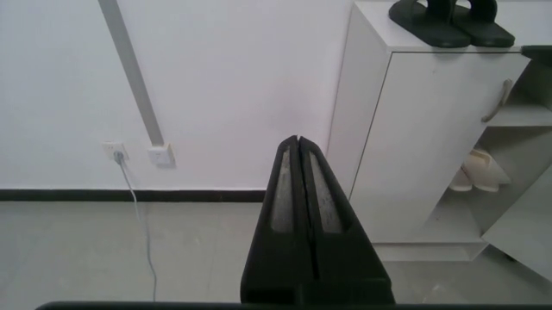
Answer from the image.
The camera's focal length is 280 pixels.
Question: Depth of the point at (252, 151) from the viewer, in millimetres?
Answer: roughly 912 mm

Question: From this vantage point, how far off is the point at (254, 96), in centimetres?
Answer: roughly 77.5 cm

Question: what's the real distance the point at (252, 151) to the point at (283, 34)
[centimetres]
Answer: roughly 37.7 cm

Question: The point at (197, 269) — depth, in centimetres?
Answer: roughly 90.4 cm

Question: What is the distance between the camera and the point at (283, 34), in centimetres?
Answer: roughly 66.6 cm

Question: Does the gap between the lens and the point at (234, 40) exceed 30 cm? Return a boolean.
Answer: true

